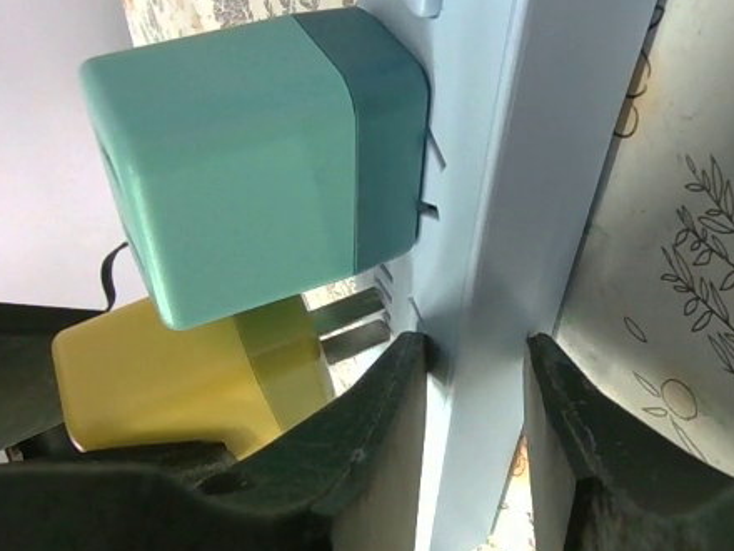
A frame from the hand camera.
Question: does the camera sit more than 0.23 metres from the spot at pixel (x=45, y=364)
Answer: no

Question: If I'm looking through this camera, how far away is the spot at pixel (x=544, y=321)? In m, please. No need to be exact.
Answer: about 0.14 metres

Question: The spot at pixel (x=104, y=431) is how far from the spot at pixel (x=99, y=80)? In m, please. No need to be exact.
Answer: about 0.06 metres

